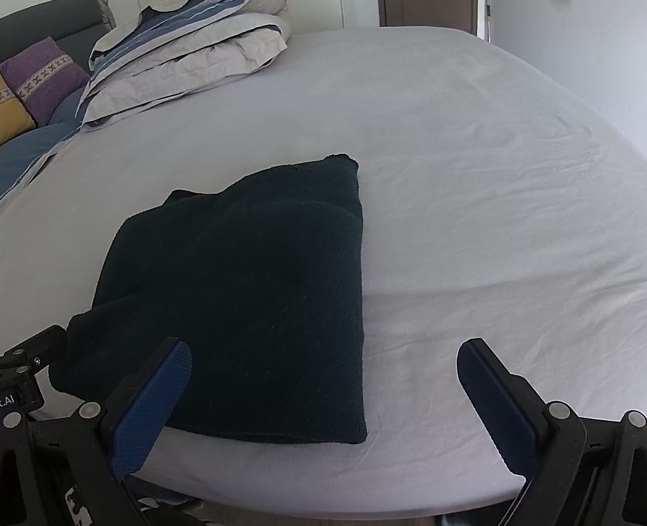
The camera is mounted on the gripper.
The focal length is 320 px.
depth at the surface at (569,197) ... 32 cm
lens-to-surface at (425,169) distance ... 39 cm
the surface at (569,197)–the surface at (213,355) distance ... 42 cm
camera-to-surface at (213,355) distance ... 21 cm
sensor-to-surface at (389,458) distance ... 19 cm
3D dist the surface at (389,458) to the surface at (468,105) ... 58 cm
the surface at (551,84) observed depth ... 58 cm
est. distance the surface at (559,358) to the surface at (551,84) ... 76 cm
